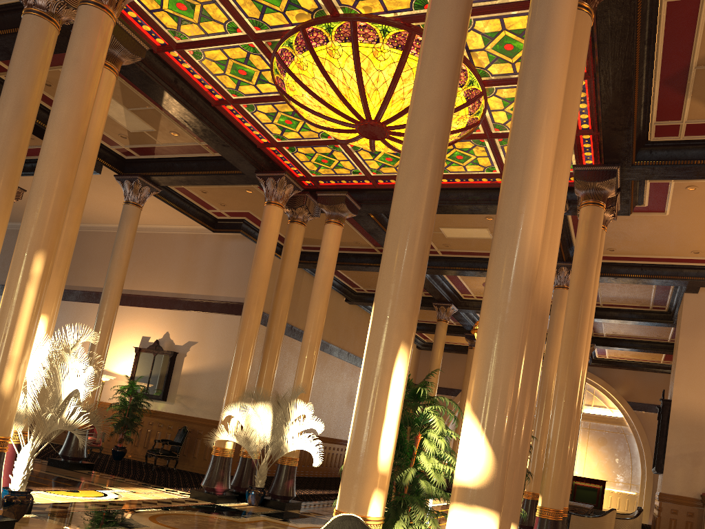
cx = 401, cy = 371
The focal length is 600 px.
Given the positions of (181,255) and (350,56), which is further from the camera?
(181,255)

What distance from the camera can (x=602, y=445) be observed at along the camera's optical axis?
2424 cm

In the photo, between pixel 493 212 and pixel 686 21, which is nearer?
pixel 686 21

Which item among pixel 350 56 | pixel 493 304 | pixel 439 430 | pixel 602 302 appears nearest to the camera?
pixel 493 304

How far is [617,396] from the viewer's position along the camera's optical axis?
79.3 feet

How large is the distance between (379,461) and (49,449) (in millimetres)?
13420

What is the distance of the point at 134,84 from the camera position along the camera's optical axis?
8580 mm

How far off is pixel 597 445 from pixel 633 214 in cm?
1524

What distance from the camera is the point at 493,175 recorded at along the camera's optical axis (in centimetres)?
1013

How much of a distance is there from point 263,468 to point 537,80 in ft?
26.4

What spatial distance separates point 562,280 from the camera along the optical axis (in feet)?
42.7

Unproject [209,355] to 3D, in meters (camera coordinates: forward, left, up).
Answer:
(15.18, 4.82, 0.41)

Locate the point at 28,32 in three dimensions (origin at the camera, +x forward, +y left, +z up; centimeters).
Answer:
(639, 401, 361)

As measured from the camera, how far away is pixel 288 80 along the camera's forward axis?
7.91m

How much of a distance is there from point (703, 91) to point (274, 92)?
227 inches

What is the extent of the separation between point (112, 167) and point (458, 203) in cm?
694

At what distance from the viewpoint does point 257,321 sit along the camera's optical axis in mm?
10650

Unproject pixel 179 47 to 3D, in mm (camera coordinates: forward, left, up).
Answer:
(7956, 2989, 4296)

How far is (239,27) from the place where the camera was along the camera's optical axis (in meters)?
7.42

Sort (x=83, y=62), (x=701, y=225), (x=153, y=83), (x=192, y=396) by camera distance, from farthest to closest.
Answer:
(x=192, y=396) → (x=701, y=225) → (x=153, y=83) → (x=83, y=62)

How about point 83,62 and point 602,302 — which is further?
point 602,302

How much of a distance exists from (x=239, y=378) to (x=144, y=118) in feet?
15.5

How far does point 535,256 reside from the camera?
411cm
